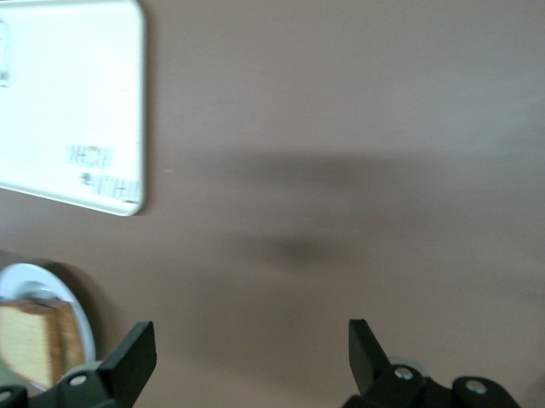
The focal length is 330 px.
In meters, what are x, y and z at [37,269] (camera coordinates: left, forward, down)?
(0.349, 0.481, 0.095)

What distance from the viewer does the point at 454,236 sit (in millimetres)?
295

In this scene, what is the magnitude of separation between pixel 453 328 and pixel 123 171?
1.352 ft

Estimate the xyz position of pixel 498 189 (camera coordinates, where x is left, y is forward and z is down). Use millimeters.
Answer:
(-189, 275, -14)

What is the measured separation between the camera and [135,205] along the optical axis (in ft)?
1.382

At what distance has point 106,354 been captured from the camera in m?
0.506

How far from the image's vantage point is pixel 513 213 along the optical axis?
274mm

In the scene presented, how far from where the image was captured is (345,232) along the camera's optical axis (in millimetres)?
331

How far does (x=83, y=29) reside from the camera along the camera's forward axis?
0.409 meters

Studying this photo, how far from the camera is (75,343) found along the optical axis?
46.6cm

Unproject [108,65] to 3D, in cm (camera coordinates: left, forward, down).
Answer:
(20.5, 40.3, -17.3)

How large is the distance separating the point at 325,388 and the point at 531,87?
0.351 m

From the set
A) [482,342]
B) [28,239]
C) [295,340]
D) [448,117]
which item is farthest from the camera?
[28,239]

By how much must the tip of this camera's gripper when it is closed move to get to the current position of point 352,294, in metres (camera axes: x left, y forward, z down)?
(-0.091, 0.176, 0.033)

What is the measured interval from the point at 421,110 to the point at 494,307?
0.188m

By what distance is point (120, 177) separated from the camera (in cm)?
42.6

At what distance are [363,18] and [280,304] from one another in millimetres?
300

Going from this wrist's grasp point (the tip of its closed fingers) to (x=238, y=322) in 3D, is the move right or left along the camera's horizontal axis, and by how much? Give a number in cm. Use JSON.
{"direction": "left", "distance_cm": 3.4}

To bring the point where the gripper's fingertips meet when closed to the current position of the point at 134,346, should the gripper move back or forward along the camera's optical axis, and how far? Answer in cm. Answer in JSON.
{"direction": "back", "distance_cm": 3.7}

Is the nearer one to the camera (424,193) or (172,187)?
(424,193)

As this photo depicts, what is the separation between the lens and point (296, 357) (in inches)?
14.89

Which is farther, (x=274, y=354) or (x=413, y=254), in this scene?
(x=274, y=354)

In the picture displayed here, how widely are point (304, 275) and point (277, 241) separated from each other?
47 mm

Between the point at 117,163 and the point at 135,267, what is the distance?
14.2cm

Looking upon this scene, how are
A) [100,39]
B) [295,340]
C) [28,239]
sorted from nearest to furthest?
[295,340] < [100,39] < [28,239]

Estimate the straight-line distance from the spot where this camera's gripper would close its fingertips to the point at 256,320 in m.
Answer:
0.239

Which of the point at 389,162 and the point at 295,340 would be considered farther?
the point at 295,340
